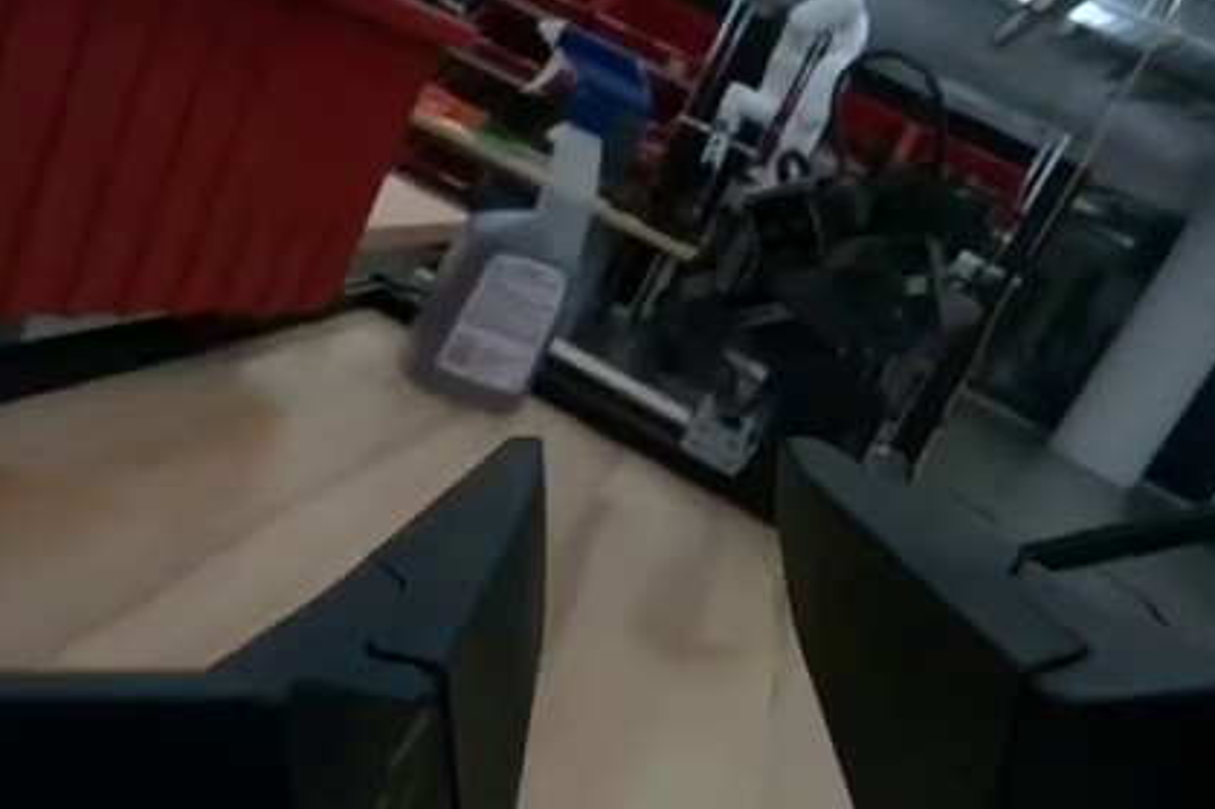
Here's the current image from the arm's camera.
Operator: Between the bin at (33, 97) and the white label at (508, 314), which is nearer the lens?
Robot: The bin
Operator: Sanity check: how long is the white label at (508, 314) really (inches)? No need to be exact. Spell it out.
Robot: Four inches
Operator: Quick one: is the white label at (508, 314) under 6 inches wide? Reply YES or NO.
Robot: YES
